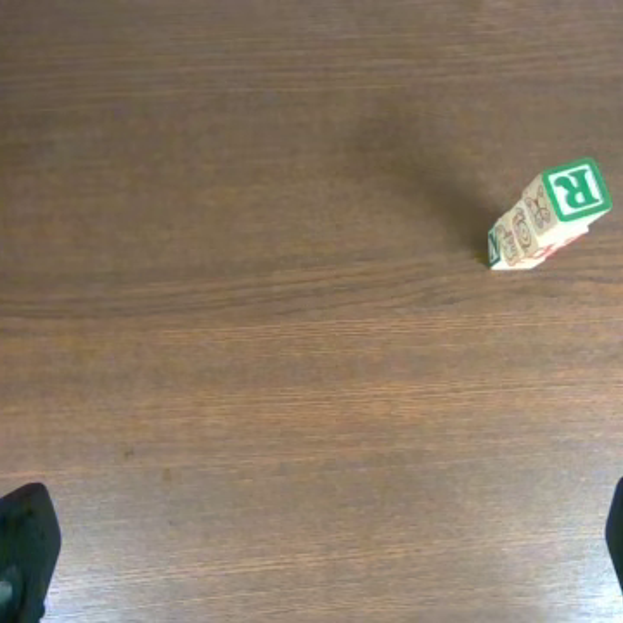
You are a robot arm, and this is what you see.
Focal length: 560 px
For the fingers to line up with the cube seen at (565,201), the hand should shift 4.6 in right.
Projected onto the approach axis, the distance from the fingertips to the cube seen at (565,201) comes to 8.4 in.
